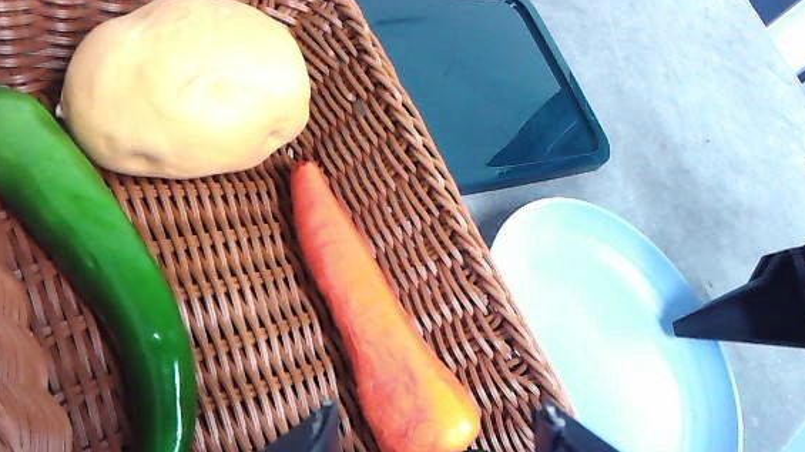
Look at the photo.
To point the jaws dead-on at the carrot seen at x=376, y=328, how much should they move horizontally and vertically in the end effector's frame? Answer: It's 1.0in left and 1.3in down.
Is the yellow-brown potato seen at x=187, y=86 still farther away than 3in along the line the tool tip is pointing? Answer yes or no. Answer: yes
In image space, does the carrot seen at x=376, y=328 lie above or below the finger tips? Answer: The carrot seen at x=376, y=328 appears above the finger tips in the image.
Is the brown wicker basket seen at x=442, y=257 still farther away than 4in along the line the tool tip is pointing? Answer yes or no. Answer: yes
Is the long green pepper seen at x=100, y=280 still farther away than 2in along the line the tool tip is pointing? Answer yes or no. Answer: yes
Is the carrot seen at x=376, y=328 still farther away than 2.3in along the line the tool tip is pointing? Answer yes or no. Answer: yes
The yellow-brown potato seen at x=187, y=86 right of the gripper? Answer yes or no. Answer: no
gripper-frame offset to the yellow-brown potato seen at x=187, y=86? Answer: You'd move 3.5in left, 2.4in up and 4.9in forward.
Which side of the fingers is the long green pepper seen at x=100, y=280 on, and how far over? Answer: From here, 4.4in left.
